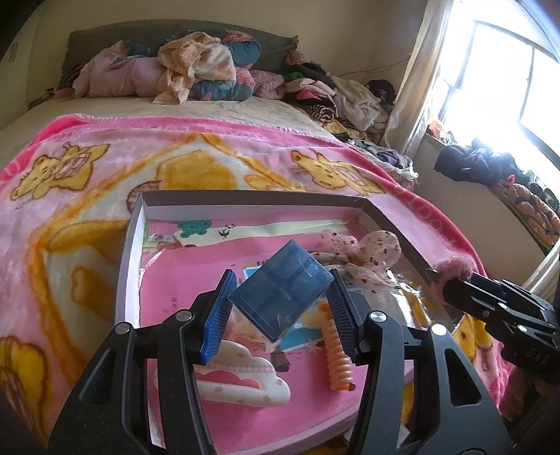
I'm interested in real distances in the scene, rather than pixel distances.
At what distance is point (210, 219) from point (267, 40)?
1.935 metres

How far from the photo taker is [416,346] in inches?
2.40

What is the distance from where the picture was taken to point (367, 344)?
0.067 meters

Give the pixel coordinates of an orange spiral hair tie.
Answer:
(338, 357)

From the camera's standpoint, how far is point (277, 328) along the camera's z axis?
0.085 m

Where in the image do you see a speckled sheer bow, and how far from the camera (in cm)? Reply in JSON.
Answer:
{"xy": [367, 254], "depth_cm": 20.1}

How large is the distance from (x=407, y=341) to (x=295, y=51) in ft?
6.882

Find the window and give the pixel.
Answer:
[508, 70]

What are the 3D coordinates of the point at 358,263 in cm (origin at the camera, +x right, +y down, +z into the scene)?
(7.7, 3.9, 20.1)

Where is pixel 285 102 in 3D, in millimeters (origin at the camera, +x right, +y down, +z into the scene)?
(44, -900, 1437)

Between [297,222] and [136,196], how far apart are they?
0.209m

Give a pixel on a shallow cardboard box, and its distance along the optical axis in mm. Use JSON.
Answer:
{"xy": [133, 242], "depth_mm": 147}

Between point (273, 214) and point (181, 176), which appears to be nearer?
point (273, 214)

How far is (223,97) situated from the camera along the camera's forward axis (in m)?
0.908

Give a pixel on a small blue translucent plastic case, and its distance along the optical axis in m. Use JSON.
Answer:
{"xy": [282, 298], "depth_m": 0.091}

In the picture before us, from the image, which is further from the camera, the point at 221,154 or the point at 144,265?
the point at 221,154

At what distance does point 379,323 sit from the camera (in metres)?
0.071

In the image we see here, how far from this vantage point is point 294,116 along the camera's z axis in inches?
37.94

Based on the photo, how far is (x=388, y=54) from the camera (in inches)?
58.08

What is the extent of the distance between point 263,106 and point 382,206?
0.876 meters

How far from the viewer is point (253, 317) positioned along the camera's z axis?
0.086 m

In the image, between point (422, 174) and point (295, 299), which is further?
point (422, 174)

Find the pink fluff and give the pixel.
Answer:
[455, 269]
